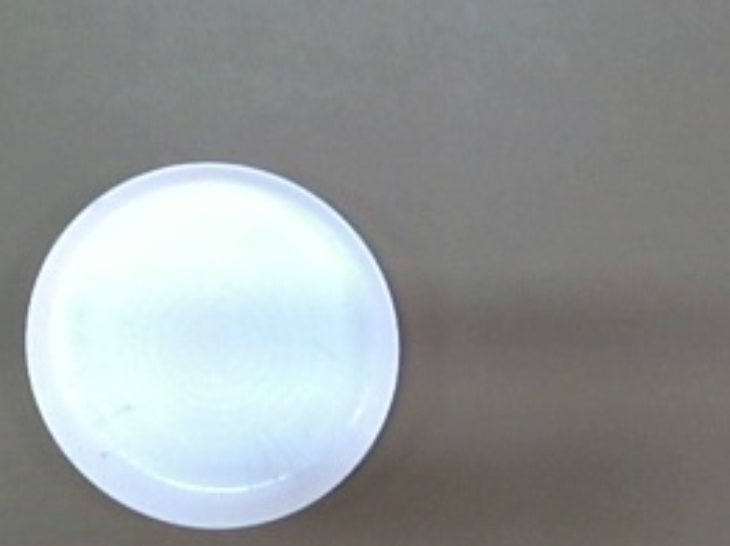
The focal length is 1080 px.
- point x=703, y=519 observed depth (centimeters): 56.0
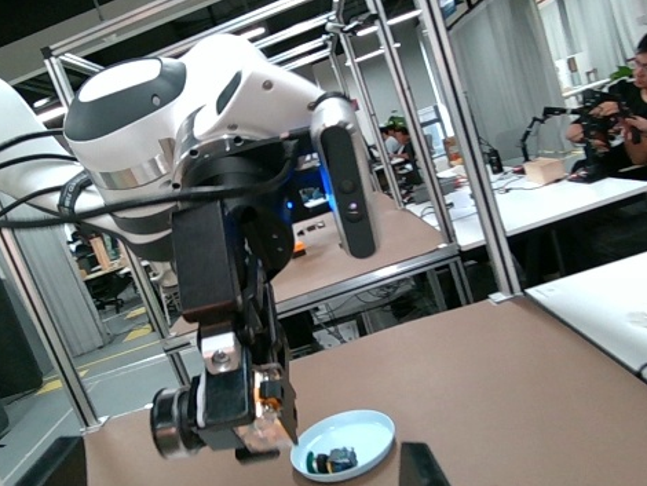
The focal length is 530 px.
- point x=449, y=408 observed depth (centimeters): 93.6
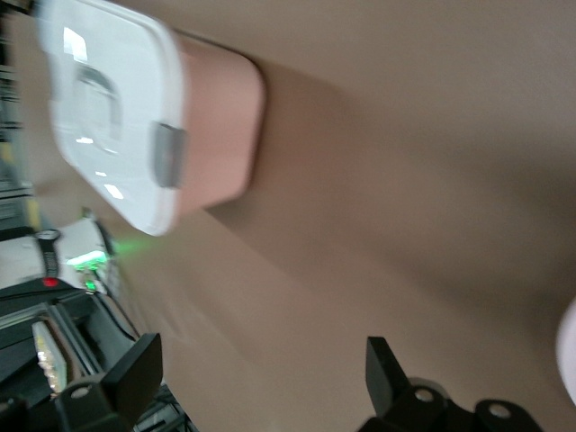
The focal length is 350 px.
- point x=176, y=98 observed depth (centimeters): 32.9
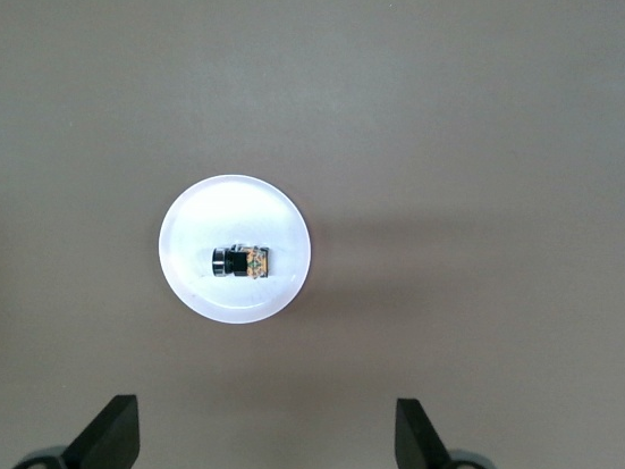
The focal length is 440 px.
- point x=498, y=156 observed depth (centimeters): 52.8
